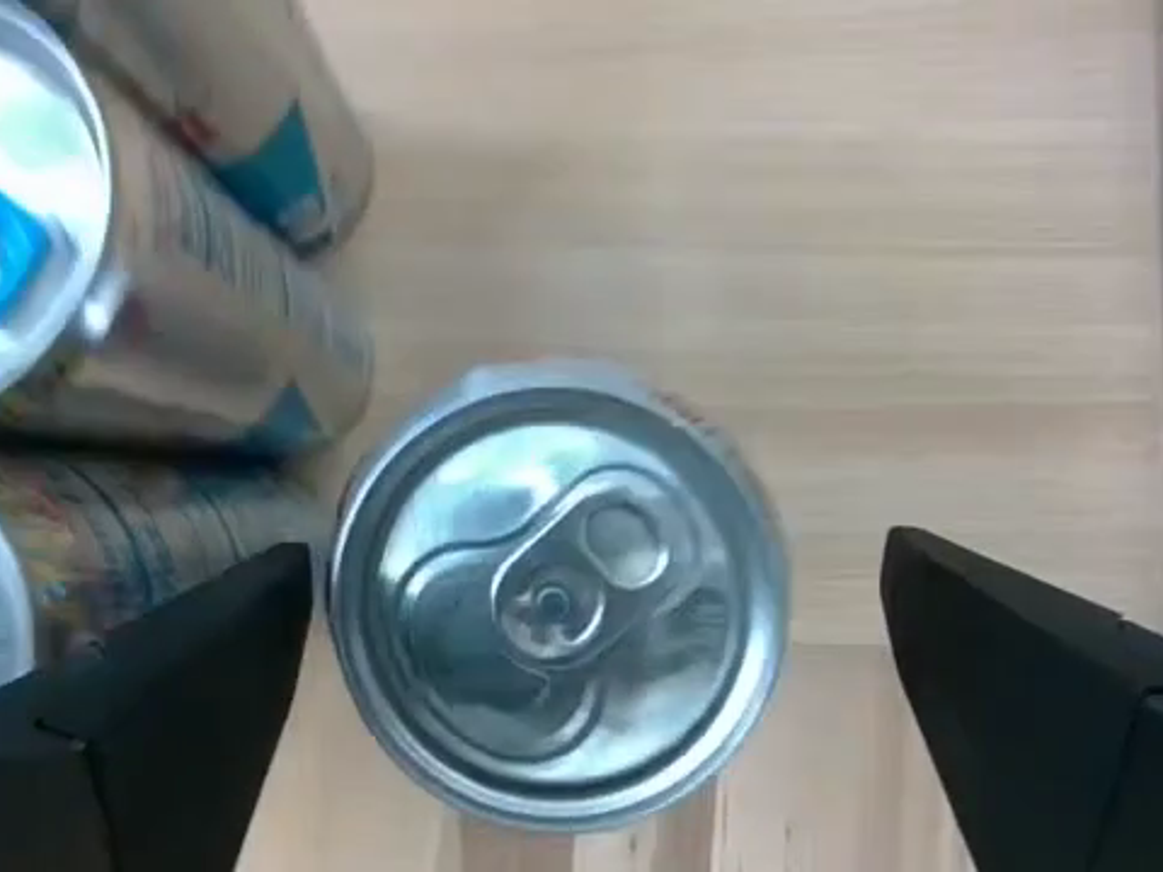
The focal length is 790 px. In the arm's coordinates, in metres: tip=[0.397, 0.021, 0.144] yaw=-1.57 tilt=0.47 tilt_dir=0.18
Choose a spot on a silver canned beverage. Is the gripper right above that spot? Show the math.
Silver canned beverage: at (553, 594)
Going straight down, the gripper lands at: (569, 579)
Gap right in the image ≈ -0.001 m
Gap up in the image ≈ -0.001 m
Image right, in the arm's axes = (cos(yaw), sin(yaw)) = (cos(-1.57), sin(-1.57)) = (0.001, -1.000)
Image up, in the arm's axes = (-sin(yaw), cos(yaw)) = (1.000, 0.001)
Move = gap right × image right + gap up × image up = -0.001 × (0.001, -1.000) + (-0.001) × (1.000, 0.001) = (-0.001, 0.001) m
New position = tip + move = (0.397, 0.021) + (-0.001, 0.001) = (0.396, 0.022) m
Distance to move = √((-0.001)² + 0.001²) = 0.001 m
Lined up (within 0.02 m)? 0.001 < 0.02, so yes
